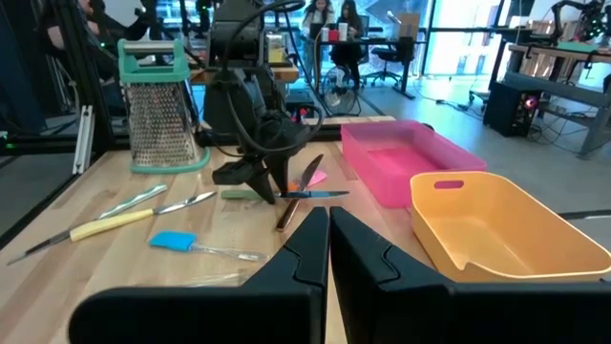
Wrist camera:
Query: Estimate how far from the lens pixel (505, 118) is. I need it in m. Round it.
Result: 3.07m.
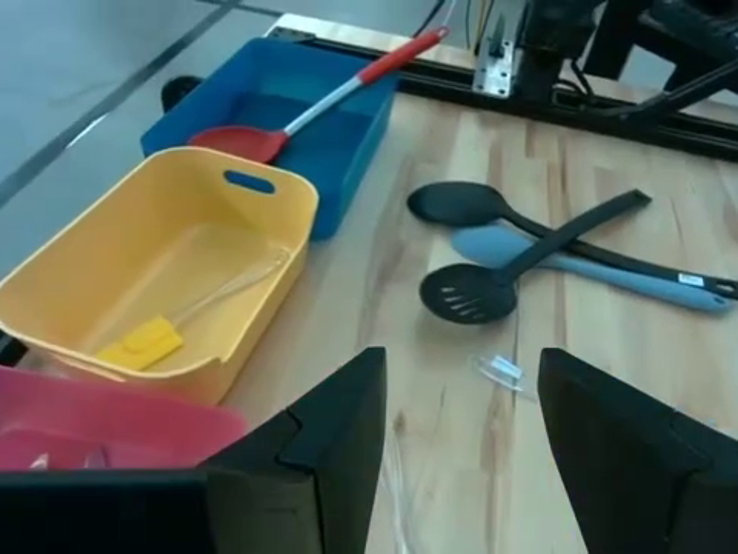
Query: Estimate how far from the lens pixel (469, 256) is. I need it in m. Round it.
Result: 0.48m.
